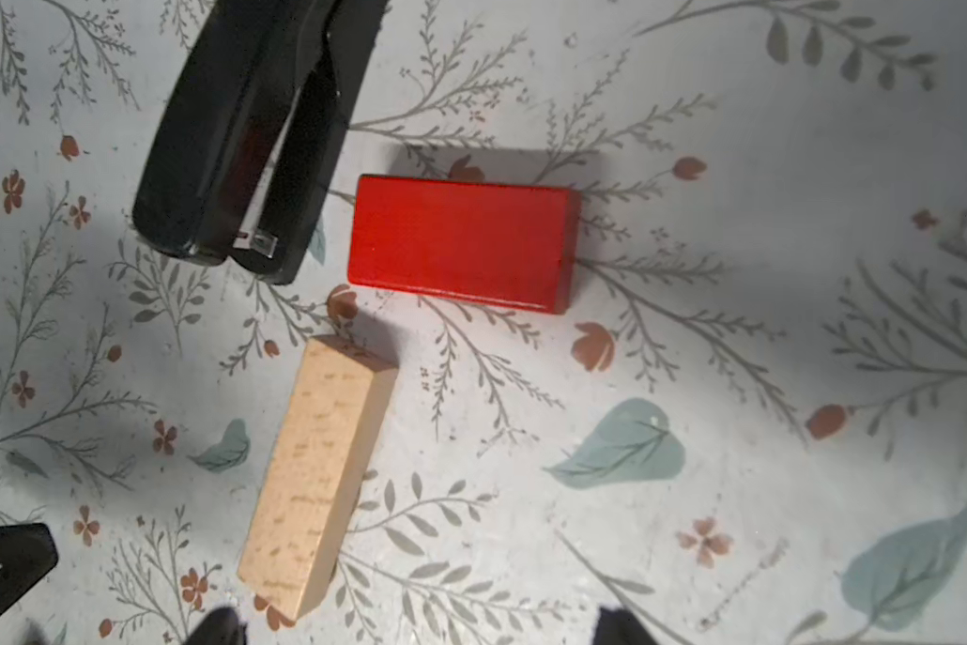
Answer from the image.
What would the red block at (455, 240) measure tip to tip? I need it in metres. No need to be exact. Approximately 0.06 metres.
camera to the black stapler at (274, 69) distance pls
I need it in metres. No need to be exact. Approximately 0.16 metres.
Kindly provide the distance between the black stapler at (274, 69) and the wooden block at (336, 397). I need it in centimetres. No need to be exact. Approximately 8 centimetres.
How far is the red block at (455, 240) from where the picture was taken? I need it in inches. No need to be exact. Approximately 6 inches.
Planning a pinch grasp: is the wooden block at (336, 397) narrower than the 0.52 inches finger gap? No.
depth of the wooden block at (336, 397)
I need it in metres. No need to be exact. Approximately 0.18 metres.
